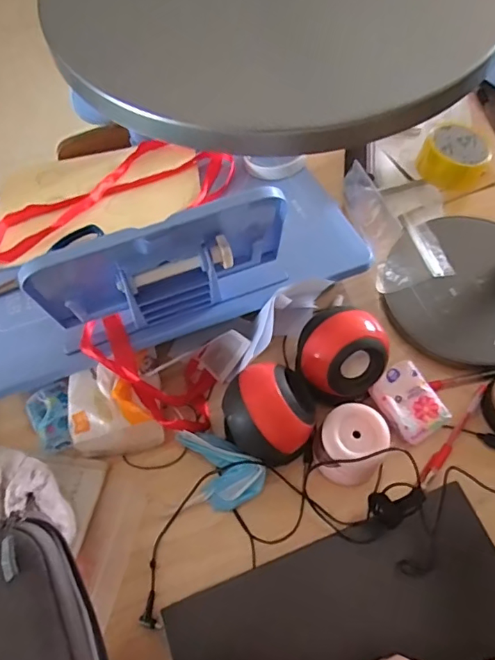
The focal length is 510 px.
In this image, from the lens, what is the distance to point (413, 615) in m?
0.530

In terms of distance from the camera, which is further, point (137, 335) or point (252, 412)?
point (137, 335)

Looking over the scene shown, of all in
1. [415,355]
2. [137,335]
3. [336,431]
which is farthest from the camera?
[415,355]

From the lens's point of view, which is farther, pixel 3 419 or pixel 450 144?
pixel 450 144

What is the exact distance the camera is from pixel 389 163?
29.03 inches

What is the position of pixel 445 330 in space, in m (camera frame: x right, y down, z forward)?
(0.246, 0.000, 0.634)

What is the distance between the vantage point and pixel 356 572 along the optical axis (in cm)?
55.9

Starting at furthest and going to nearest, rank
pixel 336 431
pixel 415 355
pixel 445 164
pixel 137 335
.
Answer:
pixel 445 164 > pixel 415 355 > pixel 137 335 > pixel 336 431

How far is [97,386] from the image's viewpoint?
561mm

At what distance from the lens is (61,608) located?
0.361m

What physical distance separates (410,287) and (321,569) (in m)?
0.348

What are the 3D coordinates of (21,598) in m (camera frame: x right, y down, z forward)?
(-0.155, 0.185, 0.353)

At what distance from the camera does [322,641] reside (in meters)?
0.557

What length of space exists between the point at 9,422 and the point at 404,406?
458 mm

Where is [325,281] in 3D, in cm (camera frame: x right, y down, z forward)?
(8.8, -5.6, 58.1)

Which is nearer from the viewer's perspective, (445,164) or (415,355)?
(415,355)

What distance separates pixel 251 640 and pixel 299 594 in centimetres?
7.3

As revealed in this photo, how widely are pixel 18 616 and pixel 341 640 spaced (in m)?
0.356

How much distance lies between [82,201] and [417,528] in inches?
22.87

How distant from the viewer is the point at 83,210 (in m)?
0.697

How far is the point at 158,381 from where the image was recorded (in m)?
0.601

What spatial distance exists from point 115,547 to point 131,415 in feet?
0.440

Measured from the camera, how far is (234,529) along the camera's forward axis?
0.537 metres
